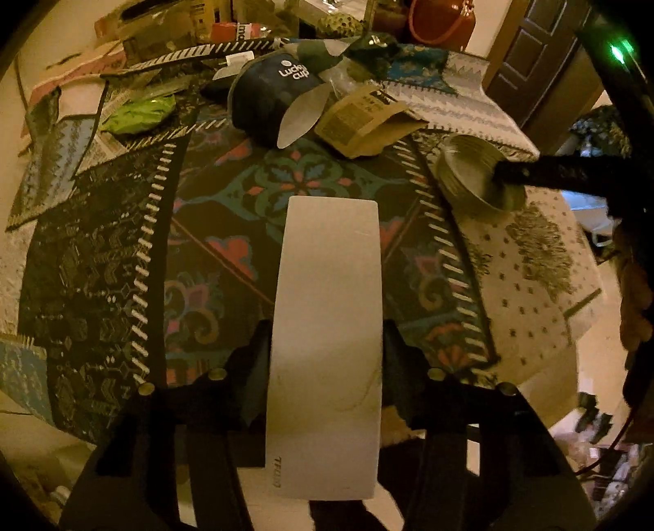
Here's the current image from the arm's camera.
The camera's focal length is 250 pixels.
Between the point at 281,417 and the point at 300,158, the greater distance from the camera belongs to the point at 300,158.
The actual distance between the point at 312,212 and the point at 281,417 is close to 3.8 in.
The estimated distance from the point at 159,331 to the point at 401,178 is 7.1 in.
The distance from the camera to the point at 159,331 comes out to 4.3 in.
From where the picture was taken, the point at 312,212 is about 5.0 in away.
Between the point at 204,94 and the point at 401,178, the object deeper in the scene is the point at 204,94.
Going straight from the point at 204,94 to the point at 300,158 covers 5.8 in.
